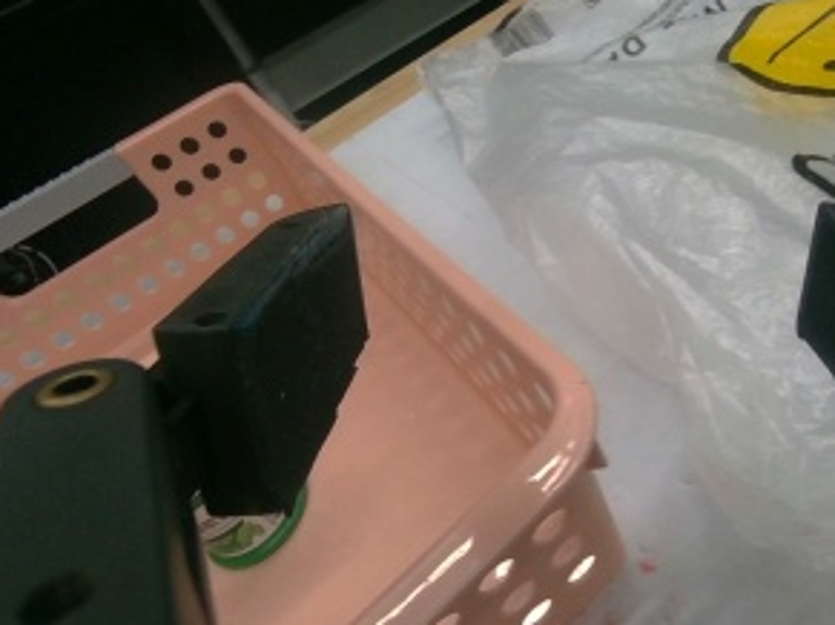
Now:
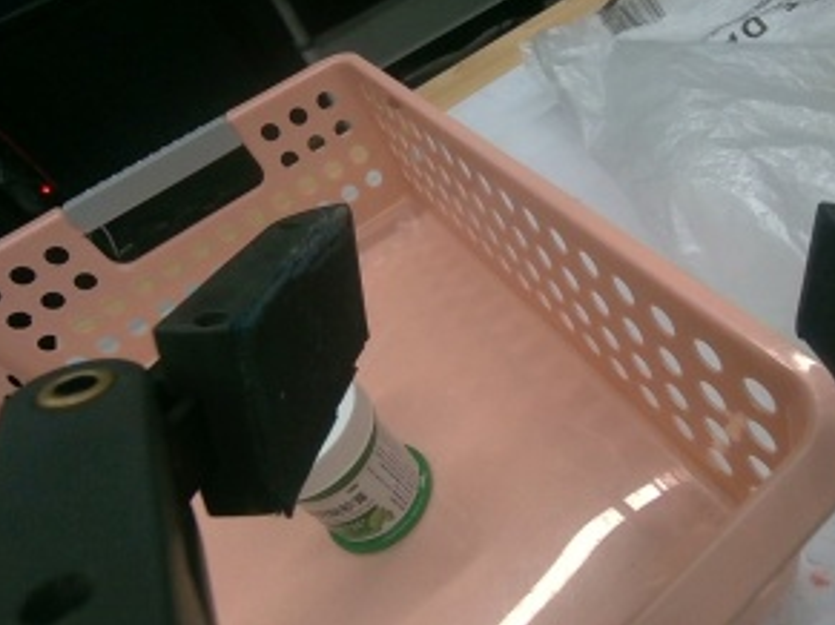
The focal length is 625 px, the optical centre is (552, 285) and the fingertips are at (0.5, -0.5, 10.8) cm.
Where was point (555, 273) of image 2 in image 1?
[411, 291]
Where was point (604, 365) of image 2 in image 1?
[466, 375]
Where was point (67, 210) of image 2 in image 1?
out of view
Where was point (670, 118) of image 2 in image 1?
[532, 137]
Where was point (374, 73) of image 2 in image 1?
[255, 101]
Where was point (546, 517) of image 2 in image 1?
[416, 517]
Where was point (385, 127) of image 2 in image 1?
[278, 154]
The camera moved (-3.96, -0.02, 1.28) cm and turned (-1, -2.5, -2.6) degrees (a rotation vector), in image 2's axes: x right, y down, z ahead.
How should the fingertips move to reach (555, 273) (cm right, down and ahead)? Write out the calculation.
Match in image 1: (411, 291)
Lens distortion: small
Without the rotation = (411, 291) rotated by (1, 2.5, 2.6) degrees = (440, 274)
Disparity in x = 440 − 555 = -115 px
Pixels from centre = 440 − 552 = -112 px
Depth = (focal length × move right − pixels from centre × move ahead) / disparity = (625 × (-3.96) − (-112) × 1.28) / (-115) = (-2475 − (-143.36)) / (-115) = -2331.64 / (-115) = 20.3 cm
Right of the camera = (x − centre x) × depth / focal length = (555 − 552) × 20.3 / 625 = 0.1 cm
Down from the camera = (y − centre y) × depth / focal length = (273 − 285) × 20.3 / 625 = -0.4 cm
From the fingertips = (right, down, depth) − fingertips = (0.1, -0.4, 20.3) − (0.5, -0.5, 10.8) = (-0.4, 0.1, 9.5) cm
Would the fingertips close on that exact spot? no
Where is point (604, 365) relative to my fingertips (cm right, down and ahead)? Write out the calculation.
Match in image 1: (466, 375)
Lens distortion: small
Without the rotation = (466, 375) rotated by (1, 2.5, 2.6) degrees = (490, 360)
Disparity in x = 490 − 604 = -114 px
Pixels from centre = 490 − 552 = -62 px
Depth = (focal length × move right − pixels from centre × move ahead) / disparity = (625 × (-3.96) − (-62) × 1.28) / (-114) = (-2475 − (-79.36)) / (-114) = -2395.64 / (-114) = 21.0 cm
Right of the camera = (x − centre x) × depth / focal length = (604 − 552) × 21.0 / 625 = 1.7 cm
Down from the camera = (y − centre y) × depth / focal length = (365 − 285) × 21.0 / 625 = 2.7 cm
From the fingertips = (right, down, depth) − fingertips = (1.7, 2.7, 21.0) − (0.5, -0.5, 10.8) = (1.2, 3.2, 10.2) cm
Would the fingertips close on that exact spot? no
